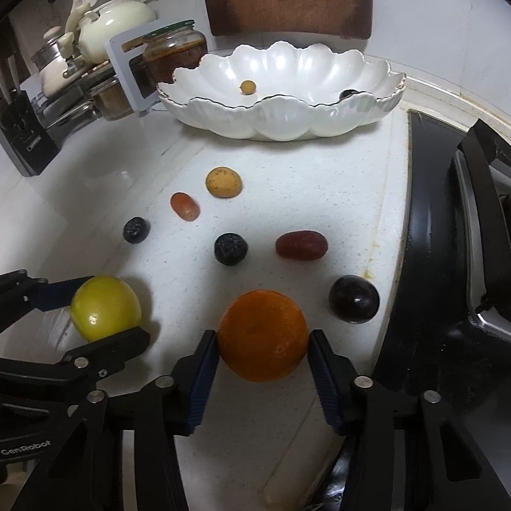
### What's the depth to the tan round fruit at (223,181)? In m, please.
0.170 m

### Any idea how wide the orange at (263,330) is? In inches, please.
1.6 in

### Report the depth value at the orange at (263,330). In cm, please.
10.0 cm

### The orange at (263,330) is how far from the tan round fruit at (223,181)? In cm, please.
11.8 cm

